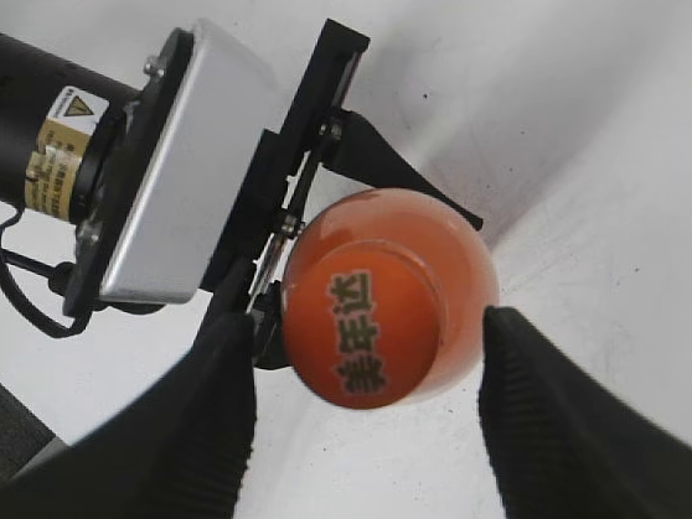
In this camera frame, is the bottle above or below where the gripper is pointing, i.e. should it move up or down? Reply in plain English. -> Move up in the image.
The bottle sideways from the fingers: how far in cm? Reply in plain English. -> Estimate: 0.4 centimeters right.
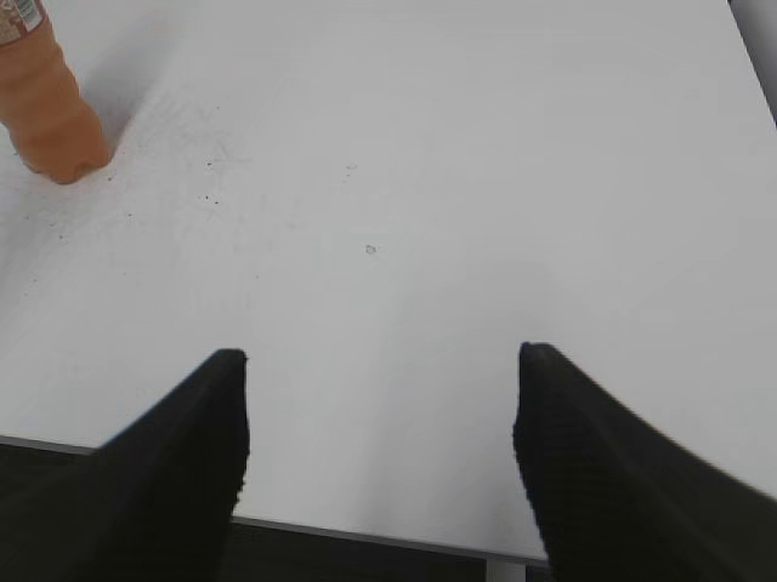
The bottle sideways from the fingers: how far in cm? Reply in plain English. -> Estimate: 22.6 centimeters left.
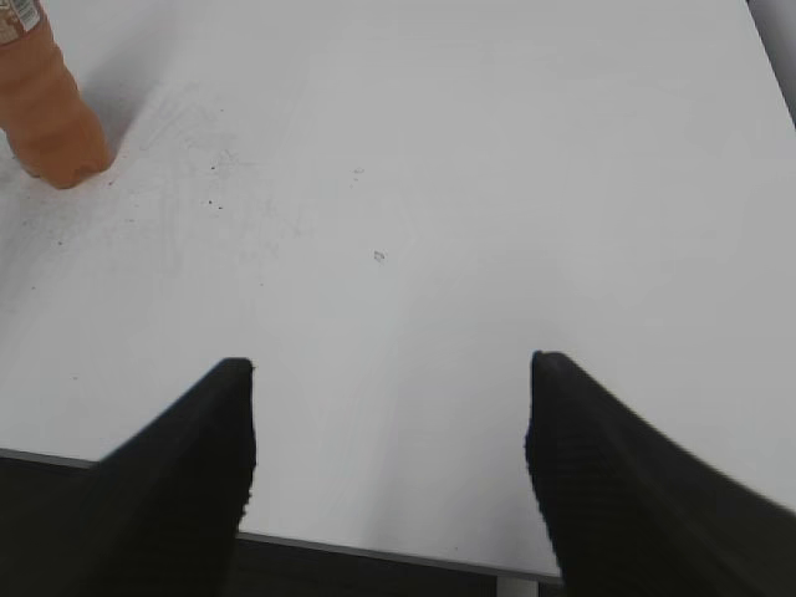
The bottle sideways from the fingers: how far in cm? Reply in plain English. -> Estimate: 22.6 centimeters left.
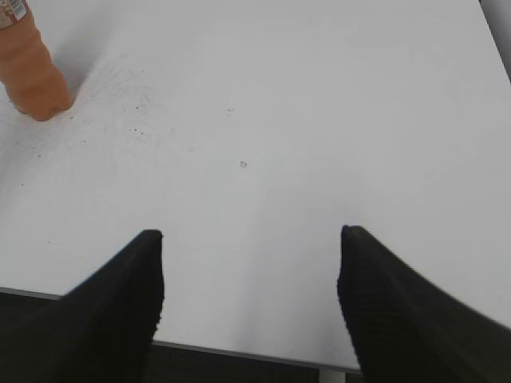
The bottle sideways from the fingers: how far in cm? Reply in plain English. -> Estimate: 22.6 centimeters left.
